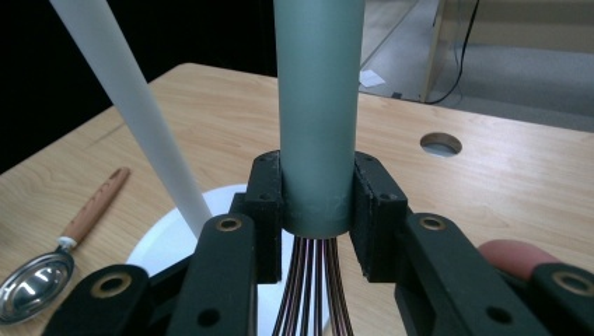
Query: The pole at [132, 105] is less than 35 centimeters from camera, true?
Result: yes
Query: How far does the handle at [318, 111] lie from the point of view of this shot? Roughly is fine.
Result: 8 centimeters, roughly.
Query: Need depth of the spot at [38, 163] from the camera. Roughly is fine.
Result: Its depth is about 46 centimeters.
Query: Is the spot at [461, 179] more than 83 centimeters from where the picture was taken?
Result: no
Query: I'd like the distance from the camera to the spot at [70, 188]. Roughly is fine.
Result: About 41 centimeters.
